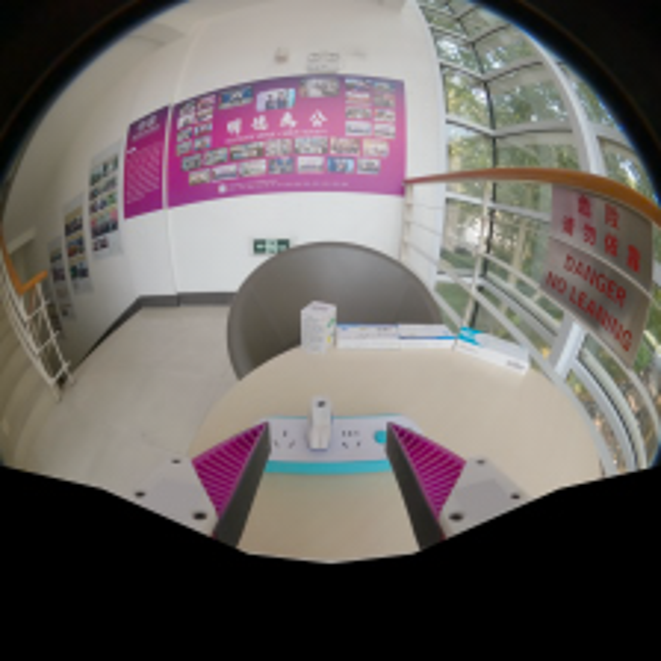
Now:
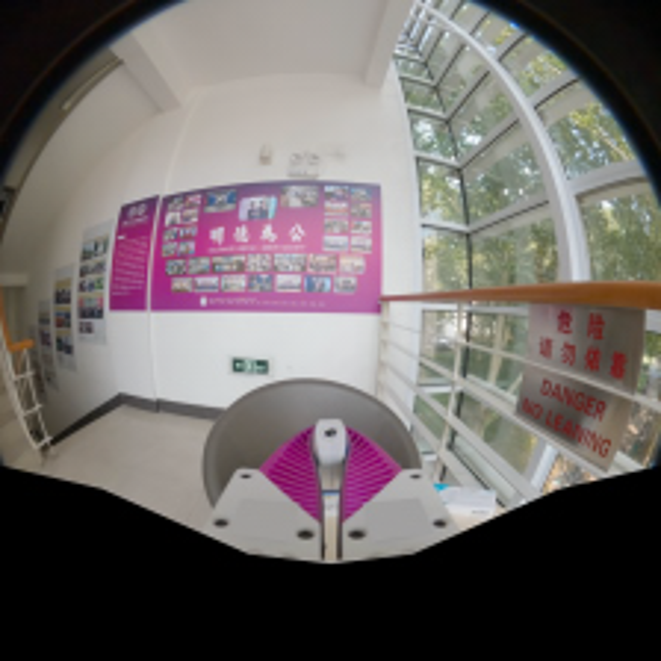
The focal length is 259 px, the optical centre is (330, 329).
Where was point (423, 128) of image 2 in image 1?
[447, 46]
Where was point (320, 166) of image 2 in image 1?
[340, 62]
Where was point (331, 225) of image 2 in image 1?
[354, 112]
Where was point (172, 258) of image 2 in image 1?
[188, 154]
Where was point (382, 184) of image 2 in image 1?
[405, 81]
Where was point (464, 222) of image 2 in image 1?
[490, 127]
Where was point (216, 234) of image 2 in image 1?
[233, 126]
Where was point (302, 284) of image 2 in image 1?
[324, 165]
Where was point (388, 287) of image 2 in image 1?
[411, 171]
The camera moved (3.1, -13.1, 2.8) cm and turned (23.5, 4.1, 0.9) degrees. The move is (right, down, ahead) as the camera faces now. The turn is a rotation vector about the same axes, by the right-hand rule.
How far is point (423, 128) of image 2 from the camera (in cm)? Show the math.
Match in image 1: (447, 46)
Lens distortion: too large to triangulate
Depth by eye ≈ 213.5 cm
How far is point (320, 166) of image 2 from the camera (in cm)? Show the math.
Match in image 1: (340, 62)
Lens distortion: too large to triangulate
Depth by eye ≈ 206.6 cm
